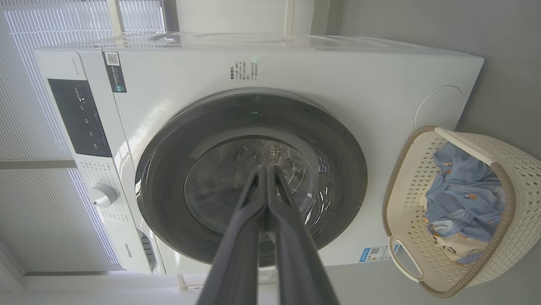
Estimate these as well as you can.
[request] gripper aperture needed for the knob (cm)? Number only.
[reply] 5.3
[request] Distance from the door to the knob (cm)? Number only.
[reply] 51.7
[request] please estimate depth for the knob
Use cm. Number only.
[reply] 49.6
